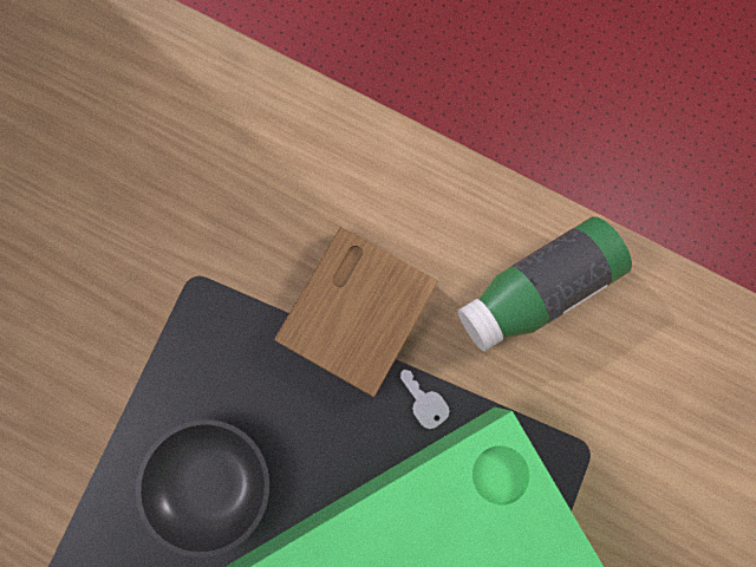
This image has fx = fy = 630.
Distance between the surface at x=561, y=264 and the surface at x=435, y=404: 4.6 in
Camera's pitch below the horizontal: 81°
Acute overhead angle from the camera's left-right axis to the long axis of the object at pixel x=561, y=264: 31°
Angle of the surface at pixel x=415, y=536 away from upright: 90°
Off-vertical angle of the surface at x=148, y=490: 29°
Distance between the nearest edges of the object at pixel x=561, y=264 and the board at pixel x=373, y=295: 0.8 in
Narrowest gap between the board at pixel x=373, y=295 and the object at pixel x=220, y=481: 2.2 in
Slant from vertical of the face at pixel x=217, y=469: 90°
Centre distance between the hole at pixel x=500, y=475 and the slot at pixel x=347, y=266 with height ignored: 5.9 in
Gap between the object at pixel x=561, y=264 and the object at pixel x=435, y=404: 1.5 in
